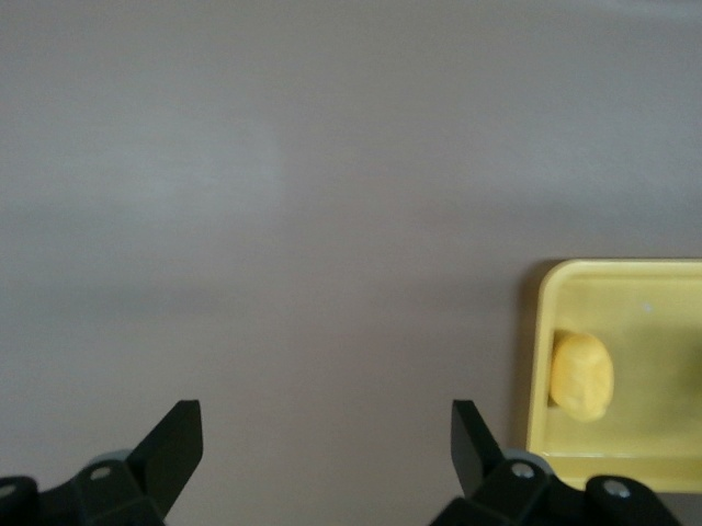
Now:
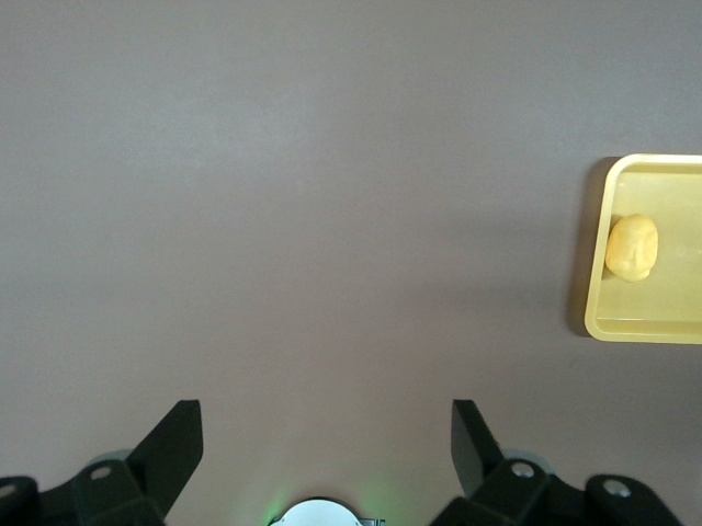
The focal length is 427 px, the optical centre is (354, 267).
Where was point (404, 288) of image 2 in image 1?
[301, 422]
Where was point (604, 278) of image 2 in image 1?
[551, 406]
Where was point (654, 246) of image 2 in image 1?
[606, 377]
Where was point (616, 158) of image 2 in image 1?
[555, 261]
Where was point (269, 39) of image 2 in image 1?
[116, 129]
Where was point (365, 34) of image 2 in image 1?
[232, 120]
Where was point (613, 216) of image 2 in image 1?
[557, 330]
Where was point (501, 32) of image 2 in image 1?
[400, 113]
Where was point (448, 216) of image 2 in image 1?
[349, 335]
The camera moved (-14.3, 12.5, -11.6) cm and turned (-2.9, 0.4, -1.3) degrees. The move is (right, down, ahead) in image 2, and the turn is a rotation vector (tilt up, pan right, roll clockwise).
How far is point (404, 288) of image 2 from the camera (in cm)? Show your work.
Same point in image 1: (301, 422)
Lens distortion: small
Corrected for the turn = (301, 422) rotated by (2.9, -0.4, 1.3) degrees = (296, 397)
Parallax in y = 397 - 288 = 109 px
Pixels from centre = 397 - 267 = 130 px
Depth = (focal length × move down - pixels from centre × move ahead) / parallax = (427 × 12.5 - 130 × (-11.6)) / 109 = (5337.5 - (-1508)) / 109 = 6845.5 / 109 = 62.8 cm
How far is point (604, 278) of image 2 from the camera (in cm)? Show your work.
Same point in image 1: (551, 406)
Lens distortion: small
Corrected for the turn = (551, 406) rotated by (2.9, -0.4, 1.3) degrees = (542, 386)
Parallax in y = 386 - 278 = 108 px
Pixels from centre = 386 - 267 = 119 px
Depth = (focal length × move down - pixels from centre × move ahead) / parallax = (427 × 12.5 - 119 × (-11.6)) / 108 = (5337.5 - (-1380.4)) / 108 = 6717.9 / 108 = 62.2 cm
